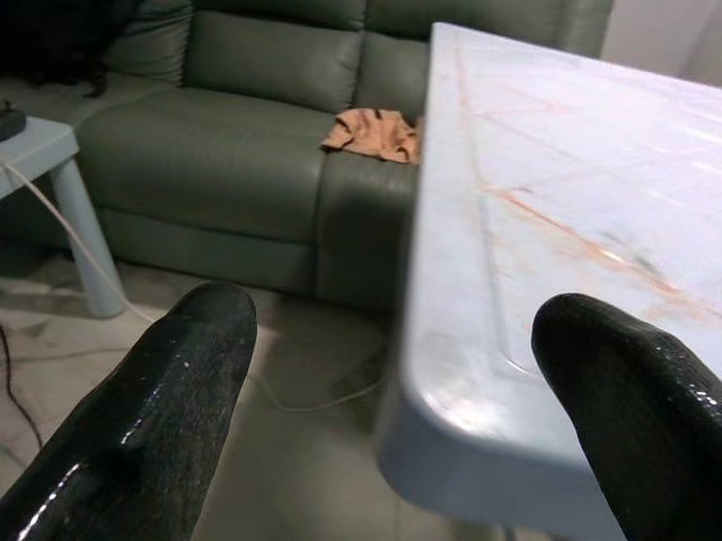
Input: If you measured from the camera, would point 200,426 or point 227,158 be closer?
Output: Point 200,426, I think.
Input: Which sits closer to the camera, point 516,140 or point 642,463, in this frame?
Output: The closer one is point 642,463.
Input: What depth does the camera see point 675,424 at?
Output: Around 63 millimeters.
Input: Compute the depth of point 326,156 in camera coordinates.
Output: 925 millimeters or so.
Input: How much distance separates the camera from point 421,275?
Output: Point 421,275 sits about 199 millimeters away.
